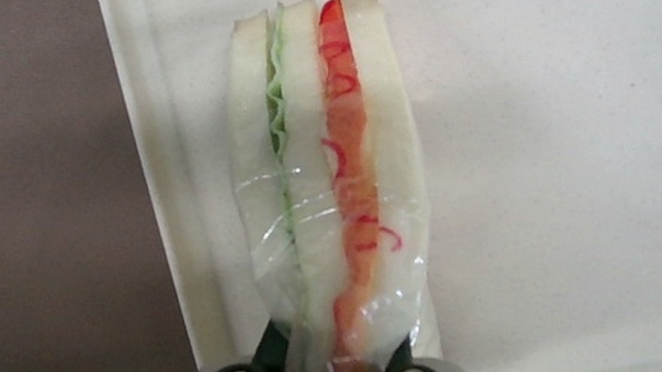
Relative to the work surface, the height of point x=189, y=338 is 0.0 in.
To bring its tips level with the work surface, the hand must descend 2.5 in.
